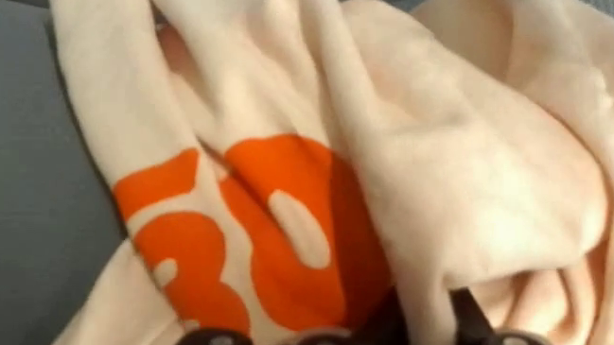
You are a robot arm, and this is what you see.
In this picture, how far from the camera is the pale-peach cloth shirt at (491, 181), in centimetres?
~15.9 centimetres.
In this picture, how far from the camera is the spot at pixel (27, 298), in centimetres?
~17.7 centimetres.
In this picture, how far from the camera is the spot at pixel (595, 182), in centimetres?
~16.7 centimetres.
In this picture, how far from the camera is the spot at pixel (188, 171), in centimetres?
~17.1 centimetres.
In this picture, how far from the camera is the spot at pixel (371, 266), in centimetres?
~16.2 centimetres.
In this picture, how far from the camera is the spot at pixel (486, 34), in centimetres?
~19.3 centimetres.
